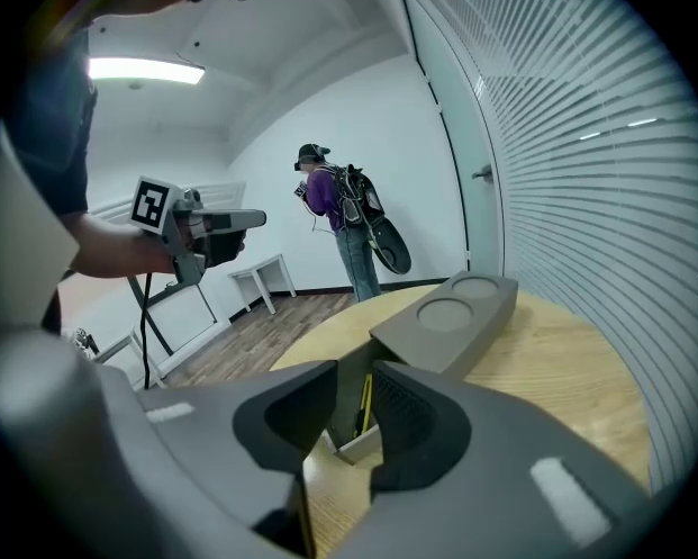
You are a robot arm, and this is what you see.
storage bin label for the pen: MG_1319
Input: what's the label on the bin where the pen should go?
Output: MG_1319
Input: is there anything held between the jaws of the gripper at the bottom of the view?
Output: nothing, the jaws look empty
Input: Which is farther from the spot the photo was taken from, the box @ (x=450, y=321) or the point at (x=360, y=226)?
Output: The point at (x=360, y=226)
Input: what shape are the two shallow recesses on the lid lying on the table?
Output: they're both round.
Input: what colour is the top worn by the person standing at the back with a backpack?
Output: purple
